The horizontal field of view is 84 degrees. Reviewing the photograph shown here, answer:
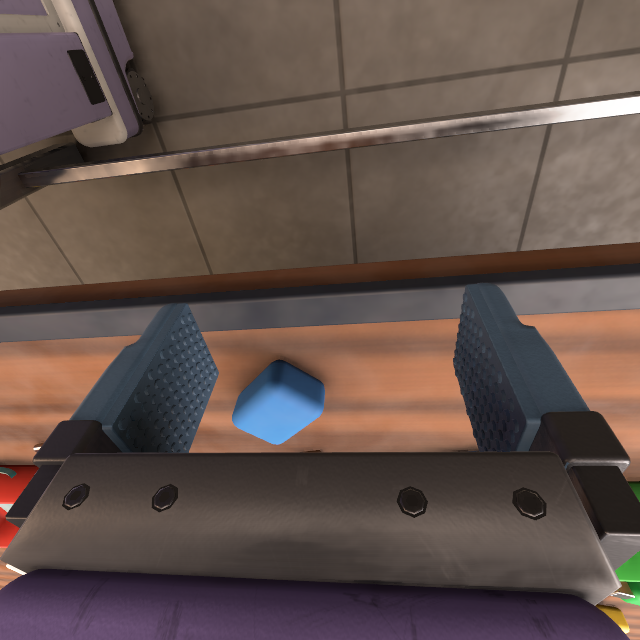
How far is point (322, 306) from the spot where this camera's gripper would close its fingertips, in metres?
0.040

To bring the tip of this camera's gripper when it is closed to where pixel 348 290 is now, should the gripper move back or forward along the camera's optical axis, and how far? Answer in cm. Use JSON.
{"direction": "forward", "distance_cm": 3.4}

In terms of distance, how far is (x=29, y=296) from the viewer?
0.735 ft

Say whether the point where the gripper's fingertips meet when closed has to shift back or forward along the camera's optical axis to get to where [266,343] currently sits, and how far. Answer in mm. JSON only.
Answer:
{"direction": "forward", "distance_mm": 64}

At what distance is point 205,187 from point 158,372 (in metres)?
0.930

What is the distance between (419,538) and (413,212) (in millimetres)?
958

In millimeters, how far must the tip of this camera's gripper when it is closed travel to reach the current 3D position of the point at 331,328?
54

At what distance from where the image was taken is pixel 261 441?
0.261 metres

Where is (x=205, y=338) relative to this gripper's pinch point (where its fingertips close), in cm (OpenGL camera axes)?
(-6.6, -0.5, -6.5)

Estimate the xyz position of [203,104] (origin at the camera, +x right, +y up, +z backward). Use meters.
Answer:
(-0.266, 0.493, -0.802)

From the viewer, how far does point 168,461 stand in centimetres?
6.8

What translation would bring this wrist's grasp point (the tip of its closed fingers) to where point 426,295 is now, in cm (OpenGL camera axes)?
(4.7, 1.7, -3.0)

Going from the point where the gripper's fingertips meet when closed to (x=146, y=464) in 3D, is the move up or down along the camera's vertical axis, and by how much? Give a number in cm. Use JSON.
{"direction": "down", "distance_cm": 2.3}

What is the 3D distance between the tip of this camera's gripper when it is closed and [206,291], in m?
0.099

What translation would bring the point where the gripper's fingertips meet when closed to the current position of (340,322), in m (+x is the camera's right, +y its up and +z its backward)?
(0.008, 0.004, -0.044)

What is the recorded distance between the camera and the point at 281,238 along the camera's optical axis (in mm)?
1002

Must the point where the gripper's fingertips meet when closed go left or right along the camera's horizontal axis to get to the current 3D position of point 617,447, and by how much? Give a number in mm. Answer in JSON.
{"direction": "right", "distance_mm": 53}

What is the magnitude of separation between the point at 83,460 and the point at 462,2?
0.919 m

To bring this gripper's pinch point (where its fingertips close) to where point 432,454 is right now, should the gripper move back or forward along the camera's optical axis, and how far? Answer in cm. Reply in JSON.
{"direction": "back", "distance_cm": 6.8}

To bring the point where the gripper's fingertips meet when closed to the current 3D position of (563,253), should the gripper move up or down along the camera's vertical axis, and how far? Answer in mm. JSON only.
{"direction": "up", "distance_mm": 40}
